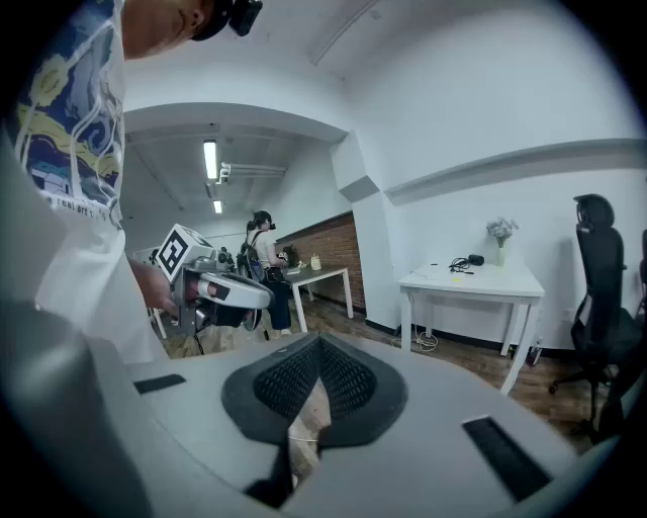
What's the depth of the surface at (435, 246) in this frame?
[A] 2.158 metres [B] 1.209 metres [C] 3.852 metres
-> B
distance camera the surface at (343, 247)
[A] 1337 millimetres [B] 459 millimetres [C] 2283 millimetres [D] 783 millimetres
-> C
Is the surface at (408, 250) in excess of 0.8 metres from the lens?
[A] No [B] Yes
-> B
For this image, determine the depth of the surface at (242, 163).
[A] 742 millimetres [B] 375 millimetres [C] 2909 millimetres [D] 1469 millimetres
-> C
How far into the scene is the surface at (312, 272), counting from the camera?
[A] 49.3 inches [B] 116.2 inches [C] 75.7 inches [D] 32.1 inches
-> C
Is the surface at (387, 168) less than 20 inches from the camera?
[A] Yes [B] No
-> B
